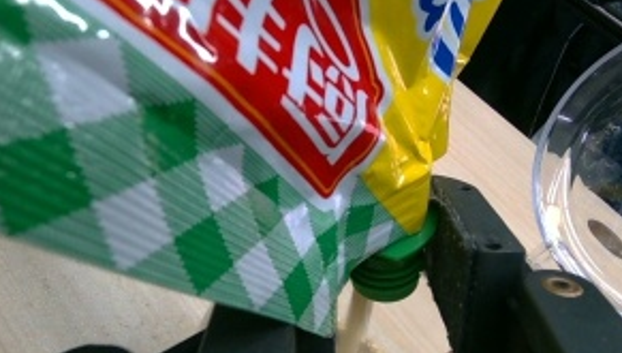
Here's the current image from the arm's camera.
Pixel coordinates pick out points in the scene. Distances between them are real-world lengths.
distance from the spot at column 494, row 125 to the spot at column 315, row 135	486 mm
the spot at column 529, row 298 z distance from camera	71 mm
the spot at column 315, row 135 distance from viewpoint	64 mm
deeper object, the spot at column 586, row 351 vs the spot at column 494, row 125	the spot at column 494, row 125
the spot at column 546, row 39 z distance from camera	1770 mm
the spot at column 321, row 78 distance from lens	63 mm
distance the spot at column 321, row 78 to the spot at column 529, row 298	47 mm
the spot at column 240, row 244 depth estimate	57 mm
